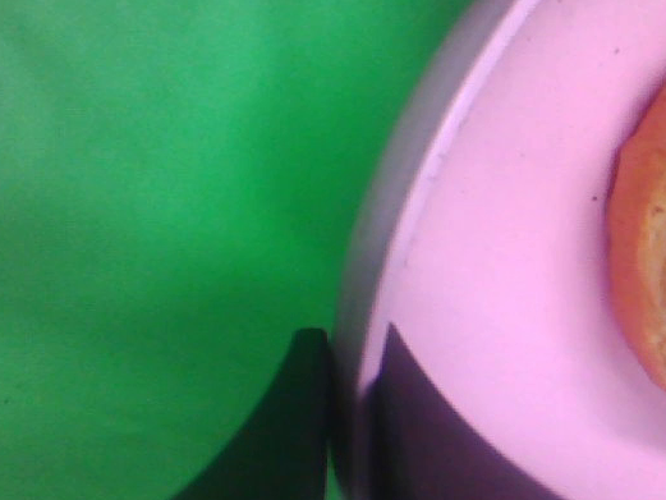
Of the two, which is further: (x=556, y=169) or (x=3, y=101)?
(x=3, y=101)

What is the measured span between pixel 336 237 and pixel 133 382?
81 millimetres

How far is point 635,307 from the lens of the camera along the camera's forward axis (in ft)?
0.454

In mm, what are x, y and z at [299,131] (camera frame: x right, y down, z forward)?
(-11, -38, 204)

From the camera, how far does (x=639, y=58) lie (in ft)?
0.408

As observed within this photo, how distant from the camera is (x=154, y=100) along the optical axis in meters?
0.182

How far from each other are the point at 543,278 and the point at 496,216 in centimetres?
2.0

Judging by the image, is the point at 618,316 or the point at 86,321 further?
the point at 86,321

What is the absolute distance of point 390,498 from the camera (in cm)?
6.9

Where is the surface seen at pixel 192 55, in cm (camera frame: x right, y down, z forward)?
(-4.1, -5.6, 18.2)

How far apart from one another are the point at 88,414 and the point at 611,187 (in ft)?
0.543

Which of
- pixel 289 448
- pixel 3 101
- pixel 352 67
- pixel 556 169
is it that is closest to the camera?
pixel 289 448

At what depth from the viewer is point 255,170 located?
0.202 m

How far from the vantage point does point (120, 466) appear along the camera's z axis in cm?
21.6

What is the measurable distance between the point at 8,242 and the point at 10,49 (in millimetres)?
52

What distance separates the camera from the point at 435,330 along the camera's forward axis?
12.4 cm

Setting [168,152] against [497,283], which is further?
[168,152]

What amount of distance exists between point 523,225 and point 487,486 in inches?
2.64

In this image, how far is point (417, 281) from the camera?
119 mm

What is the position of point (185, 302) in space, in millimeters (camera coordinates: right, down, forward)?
(-47, 17, 207)

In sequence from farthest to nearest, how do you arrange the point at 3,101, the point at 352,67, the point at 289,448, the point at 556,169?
the point at 352,67 → the point at 3,101 → the point at 556,169 → the point at 289,448

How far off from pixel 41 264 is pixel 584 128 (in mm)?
148

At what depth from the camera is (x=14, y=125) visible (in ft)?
0.555
